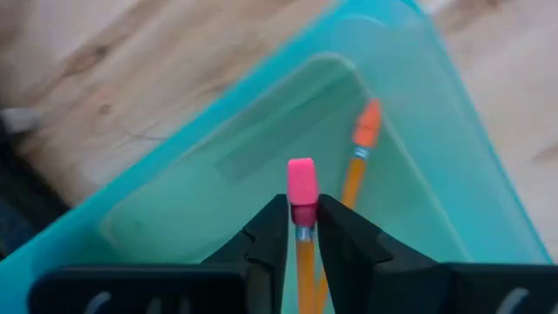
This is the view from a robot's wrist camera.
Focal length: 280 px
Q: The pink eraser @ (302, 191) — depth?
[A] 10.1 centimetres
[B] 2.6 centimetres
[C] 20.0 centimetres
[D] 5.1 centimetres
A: A
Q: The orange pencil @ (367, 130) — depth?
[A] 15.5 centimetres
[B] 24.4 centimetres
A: A
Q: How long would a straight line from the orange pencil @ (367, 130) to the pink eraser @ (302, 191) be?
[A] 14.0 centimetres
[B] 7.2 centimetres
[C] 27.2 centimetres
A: B
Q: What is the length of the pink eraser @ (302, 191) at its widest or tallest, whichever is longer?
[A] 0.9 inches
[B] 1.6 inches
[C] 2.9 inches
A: A
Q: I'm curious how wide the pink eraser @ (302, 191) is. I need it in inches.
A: 0.4 inches
